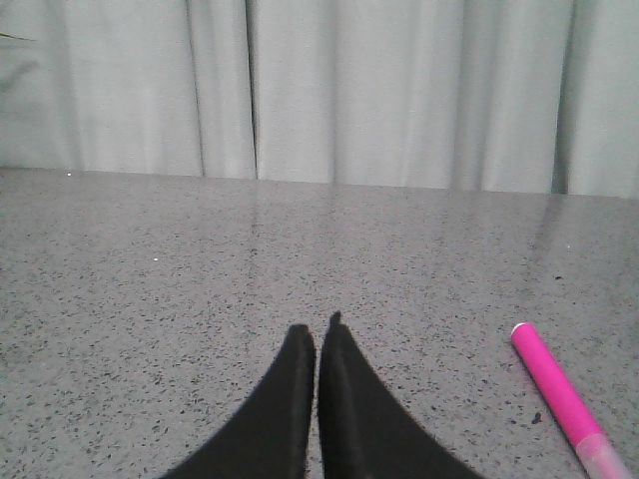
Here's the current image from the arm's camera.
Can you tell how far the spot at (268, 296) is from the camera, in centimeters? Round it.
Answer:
36 cm
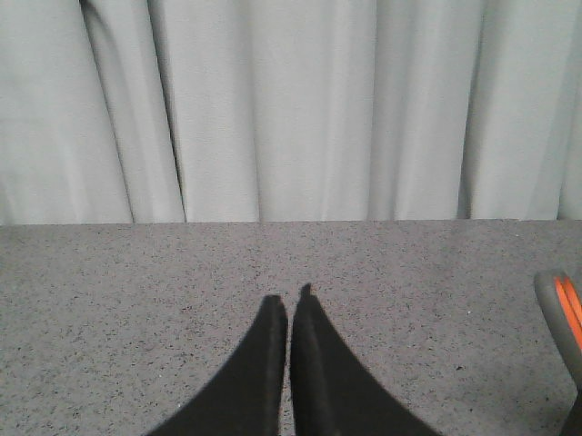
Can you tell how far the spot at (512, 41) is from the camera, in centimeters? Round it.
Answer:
56 cm
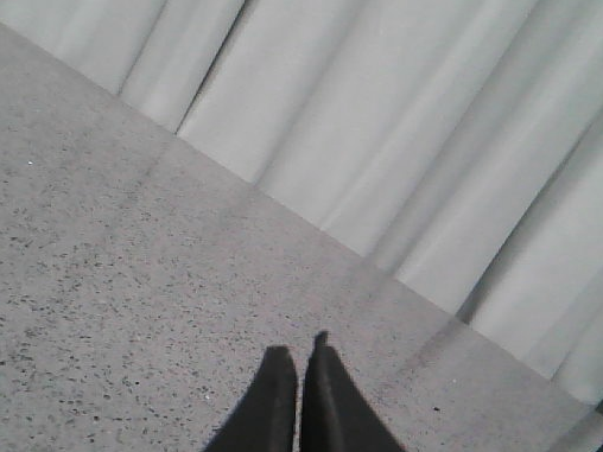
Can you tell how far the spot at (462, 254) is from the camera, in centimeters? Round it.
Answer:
70 cm
